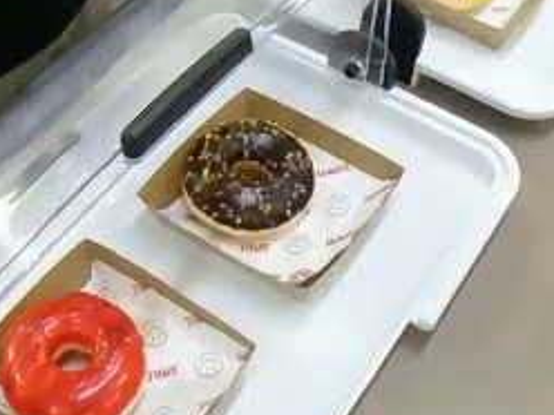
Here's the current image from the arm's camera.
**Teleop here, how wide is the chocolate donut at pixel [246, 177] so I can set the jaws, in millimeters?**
91 mm.

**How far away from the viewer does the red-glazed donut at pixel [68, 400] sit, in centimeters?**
44.4 cm.

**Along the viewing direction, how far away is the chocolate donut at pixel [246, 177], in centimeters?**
55.0 cm.

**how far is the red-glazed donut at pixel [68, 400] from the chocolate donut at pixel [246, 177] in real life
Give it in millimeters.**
200 mm.

